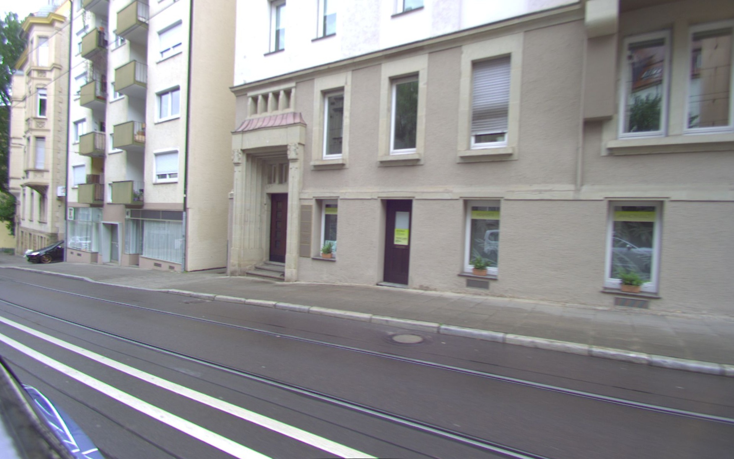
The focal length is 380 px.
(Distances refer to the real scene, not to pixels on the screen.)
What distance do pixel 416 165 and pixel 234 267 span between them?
734cm

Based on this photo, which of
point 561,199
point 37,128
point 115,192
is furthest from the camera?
point 37,128

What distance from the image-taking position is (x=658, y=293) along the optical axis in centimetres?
707

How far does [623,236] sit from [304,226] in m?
7.98

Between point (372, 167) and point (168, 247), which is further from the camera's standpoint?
point (168, 247)

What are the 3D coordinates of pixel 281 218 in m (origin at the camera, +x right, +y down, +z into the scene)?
(-3.03, -0.37, 14.42)

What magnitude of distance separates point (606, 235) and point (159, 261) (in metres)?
16.7

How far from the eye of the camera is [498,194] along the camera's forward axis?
8372 millimetres

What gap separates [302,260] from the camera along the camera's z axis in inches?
455

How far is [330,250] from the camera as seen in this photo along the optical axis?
11113 millimetres

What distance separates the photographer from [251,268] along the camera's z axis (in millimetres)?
13318

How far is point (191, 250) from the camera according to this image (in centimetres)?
1548

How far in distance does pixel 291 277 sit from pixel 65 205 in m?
20.6

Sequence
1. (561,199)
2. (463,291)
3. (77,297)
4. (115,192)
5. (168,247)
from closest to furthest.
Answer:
(561,199) → (463,291) → (77,297) → (168,247) → (115,192)

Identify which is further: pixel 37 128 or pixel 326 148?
pixel 37 128

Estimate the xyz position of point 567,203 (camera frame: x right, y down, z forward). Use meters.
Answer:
(4.14, -0.48, 7.65)

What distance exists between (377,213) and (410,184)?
1.16m

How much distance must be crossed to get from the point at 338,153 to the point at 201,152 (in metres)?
6.42

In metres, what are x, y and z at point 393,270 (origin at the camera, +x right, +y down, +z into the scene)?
(0.88, 1.10, 10.23)

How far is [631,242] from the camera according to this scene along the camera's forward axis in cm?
764

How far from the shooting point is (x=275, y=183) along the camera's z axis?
13.6 meters

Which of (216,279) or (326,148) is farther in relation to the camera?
(216,279)

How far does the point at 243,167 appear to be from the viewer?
13023 mm
